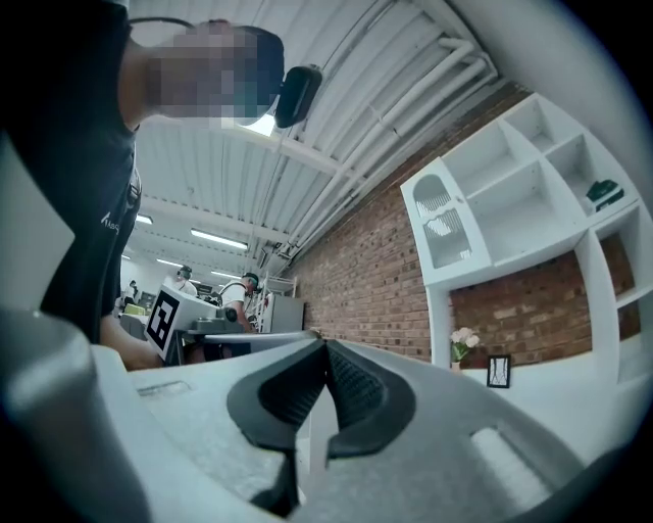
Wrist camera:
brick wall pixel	<357, 267>
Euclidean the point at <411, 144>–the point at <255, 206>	2.52 m.
